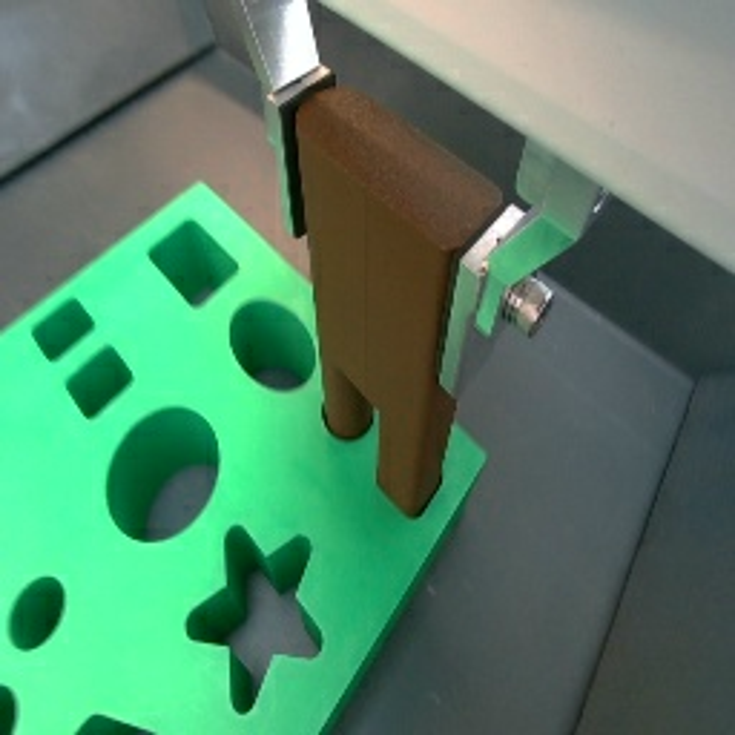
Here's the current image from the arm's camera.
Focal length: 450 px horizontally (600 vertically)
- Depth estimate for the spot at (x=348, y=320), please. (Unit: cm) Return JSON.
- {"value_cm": 15.6}
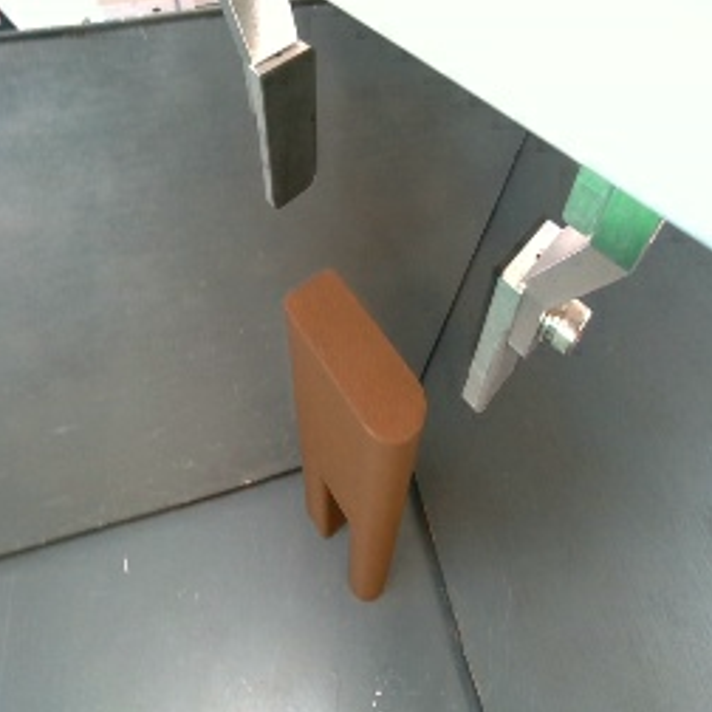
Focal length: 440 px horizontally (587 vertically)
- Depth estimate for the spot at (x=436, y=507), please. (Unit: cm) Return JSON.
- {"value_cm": 27.2}
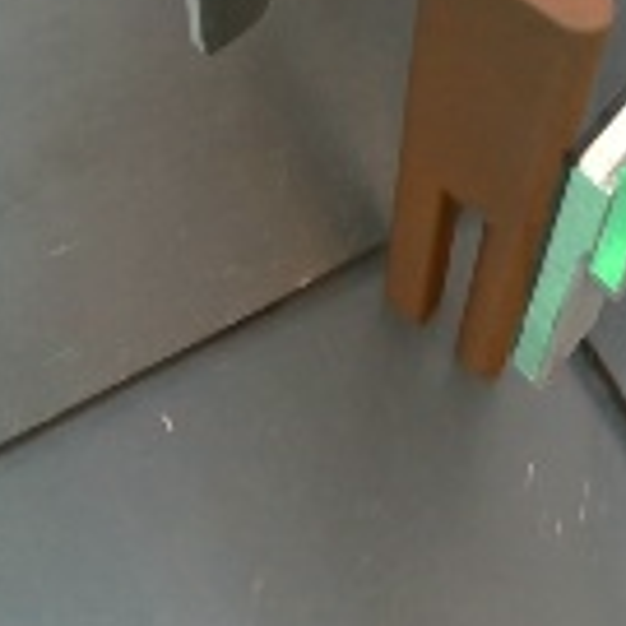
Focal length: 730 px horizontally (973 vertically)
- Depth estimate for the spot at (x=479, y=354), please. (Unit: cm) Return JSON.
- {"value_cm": 32.5}
